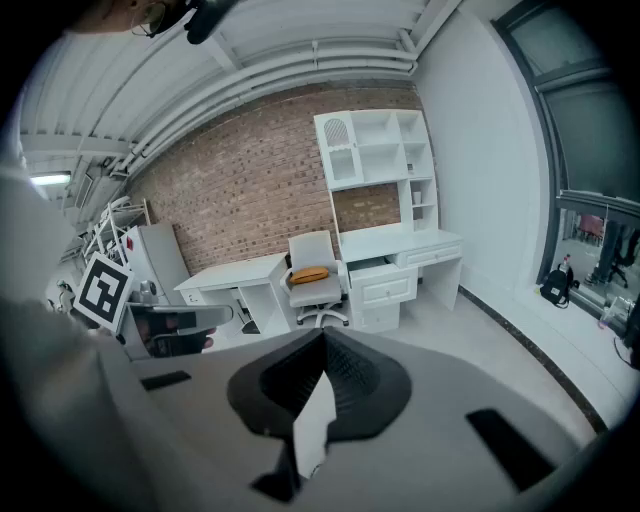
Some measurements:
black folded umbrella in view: NO
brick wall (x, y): (x=240, y=189)
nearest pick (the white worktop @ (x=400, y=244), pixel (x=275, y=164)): white worktop @ (x=400, y=244)
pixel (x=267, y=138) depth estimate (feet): 4
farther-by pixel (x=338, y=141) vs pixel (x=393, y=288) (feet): 1
